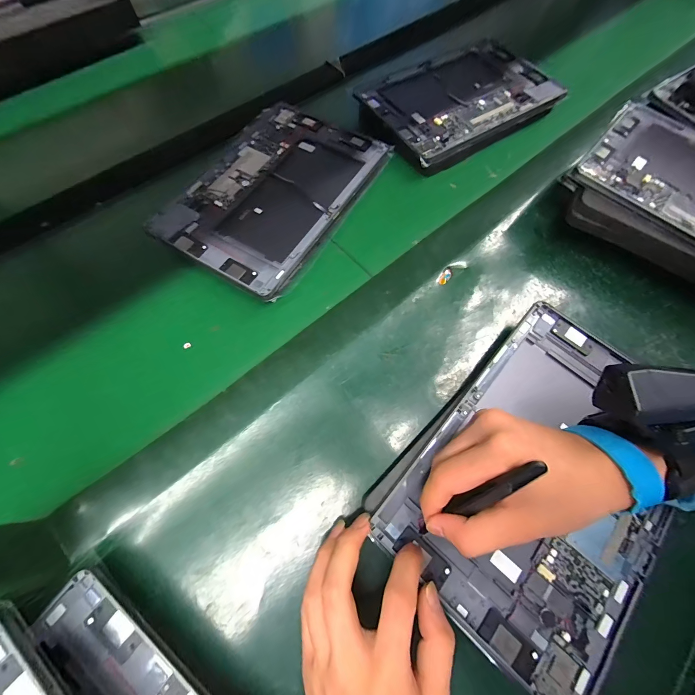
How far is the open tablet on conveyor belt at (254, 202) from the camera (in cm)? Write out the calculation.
Endpoints: (146, 229), (390, 147)
Real size ~ 29.9 cm
Apparent size = sqrt((390 - 146)**2 + (229 - 147)**2) = 257 px
Focal length ~ 310 px
Distance = focal length * real size / apparent size = 310 * 29.9 / 257 = 36.1 cm
